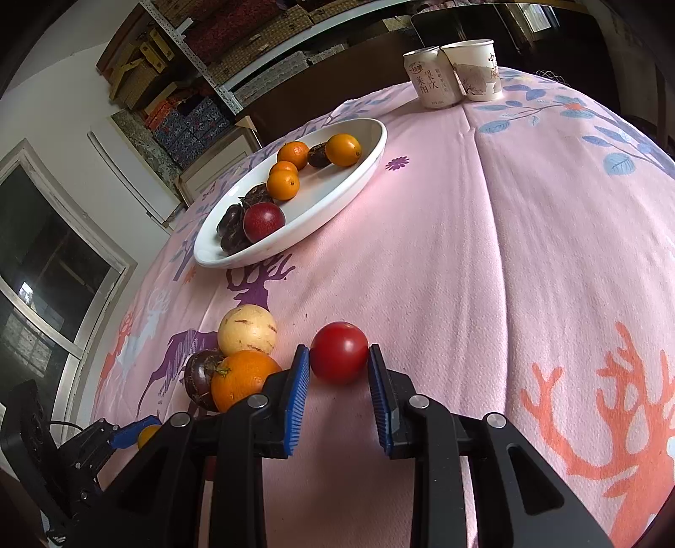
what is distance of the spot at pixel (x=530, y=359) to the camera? approximately 3.4 inches
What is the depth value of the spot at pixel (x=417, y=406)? approximately 2.8 inches
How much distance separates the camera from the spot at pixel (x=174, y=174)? approximately 51.7 inches
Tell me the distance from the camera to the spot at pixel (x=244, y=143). approximately 41.9 inches
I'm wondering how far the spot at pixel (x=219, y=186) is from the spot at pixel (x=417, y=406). approximately 26.1 inches
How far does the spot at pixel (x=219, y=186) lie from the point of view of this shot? approximately 22.4 inches
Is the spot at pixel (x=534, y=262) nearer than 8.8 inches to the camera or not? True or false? true
